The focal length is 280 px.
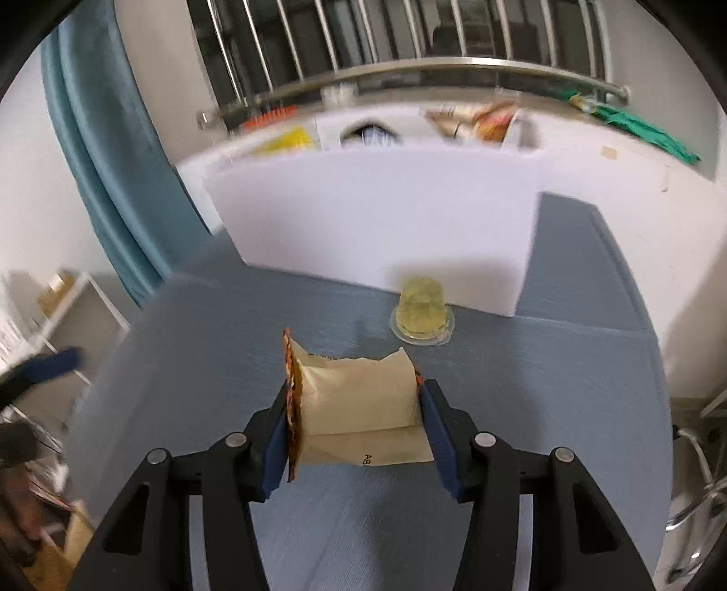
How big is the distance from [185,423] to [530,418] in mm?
237

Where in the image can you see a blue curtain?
(109, 150)

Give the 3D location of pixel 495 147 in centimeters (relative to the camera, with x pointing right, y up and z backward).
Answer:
(6.7, 8.2, -10.8)

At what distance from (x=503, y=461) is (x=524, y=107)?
1.391 feet

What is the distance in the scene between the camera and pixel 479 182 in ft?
0.414

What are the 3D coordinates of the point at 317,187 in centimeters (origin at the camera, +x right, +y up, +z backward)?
(-2.8, 8.7, -17.6)

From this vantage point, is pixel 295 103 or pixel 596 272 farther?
pixel 295 103

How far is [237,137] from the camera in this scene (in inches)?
17.59

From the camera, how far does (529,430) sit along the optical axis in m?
0.128

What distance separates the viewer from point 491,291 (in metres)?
0.176

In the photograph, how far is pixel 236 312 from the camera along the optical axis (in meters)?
0.245

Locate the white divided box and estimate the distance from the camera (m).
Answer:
(385, 218), 0.173 m

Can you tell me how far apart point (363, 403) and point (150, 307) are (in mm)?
335

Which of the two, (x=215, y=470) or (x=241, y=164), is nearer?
(x=215, y=470)

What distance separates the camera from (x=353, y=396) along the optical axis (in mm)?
110

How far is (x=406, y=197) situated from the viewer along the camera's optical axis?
15.5 cm

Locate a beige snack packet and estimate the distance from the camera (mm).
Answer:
(359, 405), 108 mm

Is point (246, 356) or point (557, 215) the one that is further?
point (557, 215)

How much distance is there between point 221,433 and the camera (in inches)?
6.45

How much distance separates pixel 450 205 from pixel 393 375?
0.099 meters

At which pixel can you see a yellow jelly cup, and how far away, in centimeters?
(423, 313), 18.5 centimeters
